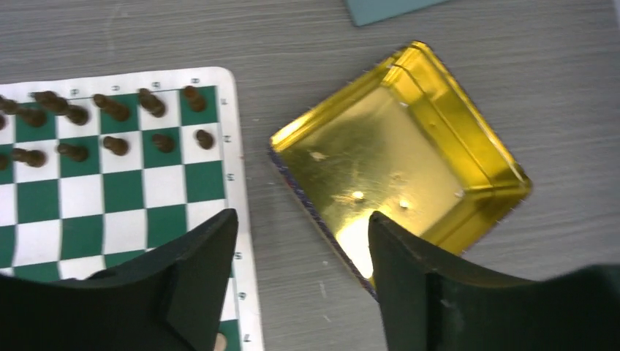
the depth at the gold tray at (468, 124) (inches)? 11.3 in
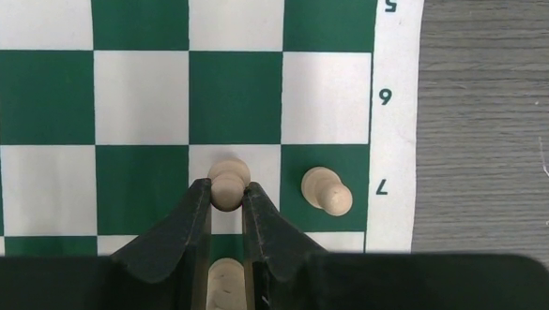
the depth at the cream pawn at (227, 179) (inches)? 5.3 in
